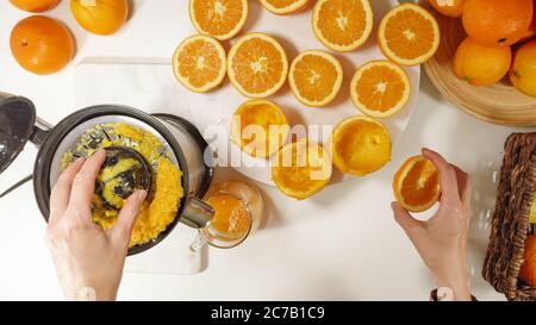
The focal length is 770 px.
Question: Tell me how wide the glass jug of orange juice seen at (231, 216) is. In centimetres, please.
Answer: 7.3

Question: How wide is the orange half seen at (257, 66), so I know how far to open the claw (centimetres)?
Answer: 7.5

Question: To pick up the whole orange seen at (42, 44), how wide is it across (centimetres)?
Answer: 8.0

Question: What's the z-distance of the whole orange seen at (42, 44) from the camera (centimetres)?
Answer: 93.1

